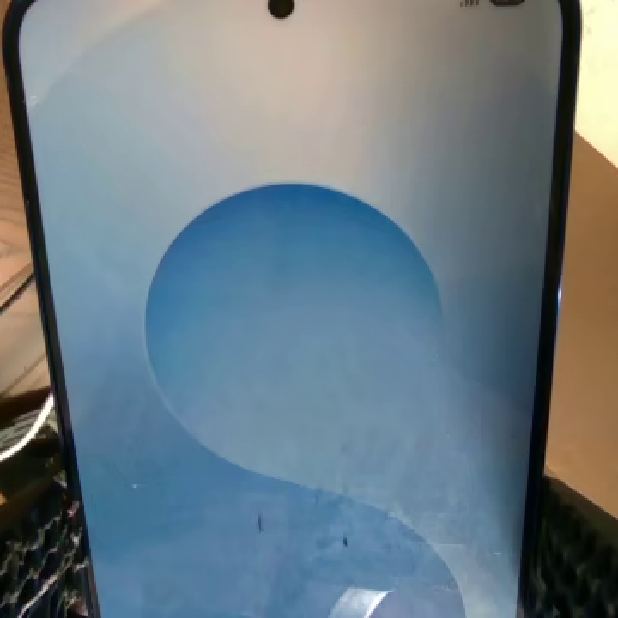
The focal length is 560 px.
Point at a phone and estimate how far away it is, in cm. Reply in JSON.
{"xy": [296, 155], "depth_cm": 7.3}
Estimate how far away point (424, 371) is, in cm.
8.0
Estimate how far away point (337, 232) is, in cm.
7.5
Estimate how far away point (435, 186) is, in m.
0.07
